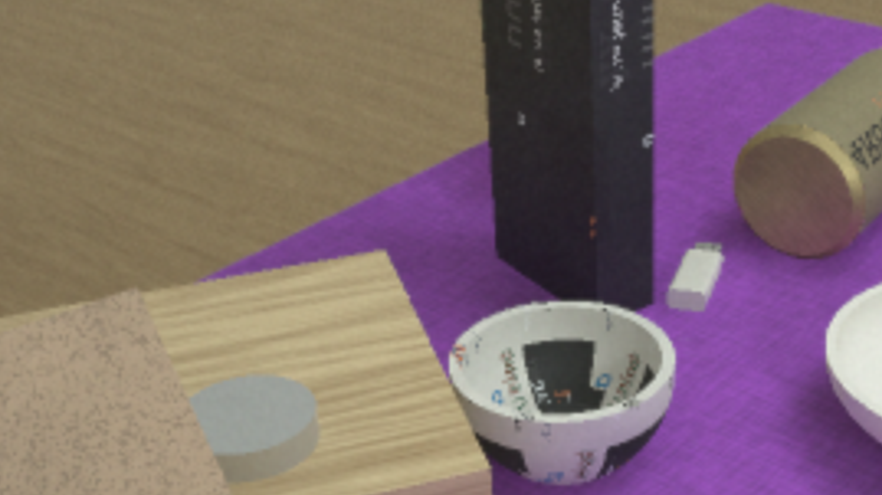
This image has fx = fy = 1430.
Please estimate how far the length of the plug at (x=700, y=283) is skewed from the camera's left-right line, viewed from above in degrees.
69

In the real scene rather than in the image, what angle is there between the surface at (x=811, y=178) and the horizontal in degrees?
90

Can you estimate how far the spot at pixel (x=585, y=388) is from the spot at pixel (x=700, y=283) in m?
0.093

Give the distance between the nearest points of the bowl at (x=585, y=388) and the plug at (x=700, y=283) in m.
0.072

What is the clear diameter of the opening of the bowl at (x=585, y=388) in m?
0.074

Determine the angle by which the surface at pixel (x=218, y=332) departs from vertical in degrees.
90

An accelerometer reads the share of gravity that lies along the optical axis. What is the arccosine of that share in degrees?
63

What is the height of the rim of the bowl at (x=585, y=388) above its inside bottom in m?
0.036

